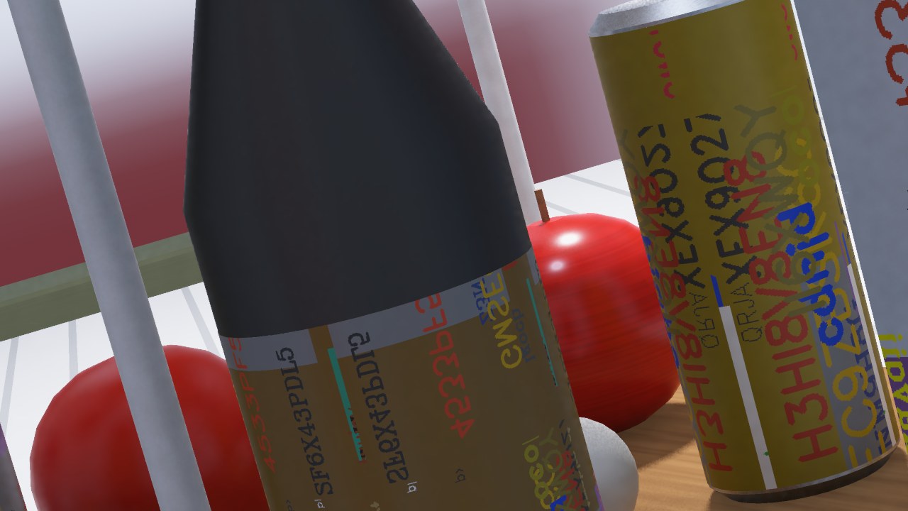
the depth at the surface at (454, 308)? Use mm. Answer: About 404 mm.
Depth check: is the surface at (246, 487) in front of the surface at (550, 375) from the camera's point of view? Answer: nope
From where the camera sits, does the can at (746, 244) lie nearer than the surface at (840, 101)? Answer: nope
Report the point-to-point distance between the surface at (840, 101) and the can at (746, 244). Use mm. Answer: They're about 93 mm apart.
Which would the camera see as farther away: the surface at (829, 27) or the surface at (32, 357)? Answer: The farther one is the surface at (32, 357).
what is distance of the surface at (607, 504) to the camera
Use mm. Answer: About 599 mm from the camera.
